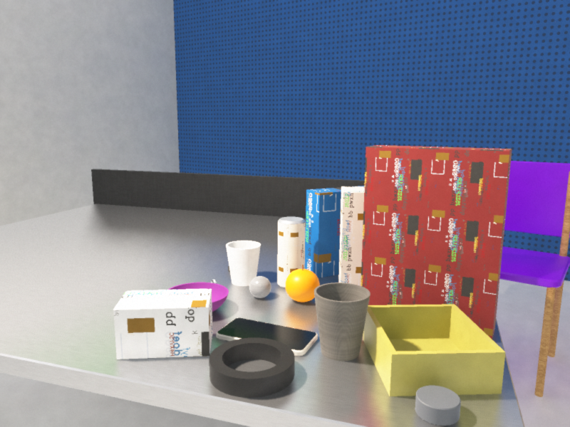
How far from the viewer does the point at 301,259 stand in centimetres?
91.3

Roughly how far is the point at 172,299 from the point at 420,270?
37.3 cm

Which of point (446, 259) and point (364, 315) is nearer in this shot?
point (364, 315)

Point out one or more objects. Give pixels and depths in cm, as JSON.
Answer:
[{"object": "box", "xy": [164, 324], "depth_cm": 64.0}, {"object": "bin", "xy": [432, 336], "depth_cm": 70.5}, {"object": "cylinder", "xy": [437, 405], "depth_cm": 50.9}, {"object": "can", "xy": [290, 247], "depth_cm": 90.0}]

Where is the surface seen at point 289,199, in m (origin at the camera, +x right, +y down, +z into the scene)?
(0.016, -0.047, 1.606)

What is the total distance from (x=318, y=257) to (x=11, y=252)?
0.763m

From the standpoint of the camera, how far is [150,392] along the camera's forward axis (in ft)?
1.922

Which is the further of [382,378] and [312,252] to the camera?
[312,252]

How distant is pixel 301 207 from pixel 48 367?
3.468ft

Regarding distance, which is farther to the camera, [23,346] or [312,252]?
[312,252]

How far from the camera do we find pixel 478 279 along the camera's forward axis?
2.277 ft

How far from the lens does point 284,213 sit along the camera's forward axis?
162.0 cm

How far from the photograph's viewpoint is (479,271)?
2.270 feet

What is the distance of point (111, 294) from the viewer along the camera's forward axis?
2.898 ft

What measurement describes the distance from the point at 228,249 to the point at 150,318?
1.005 ft

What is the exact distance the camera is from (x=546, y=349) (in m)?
1.755

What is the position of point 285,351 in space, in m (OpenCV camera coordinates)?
(0.000, 0.180, 0.617)

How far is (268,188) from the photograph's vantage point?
63.86 inches
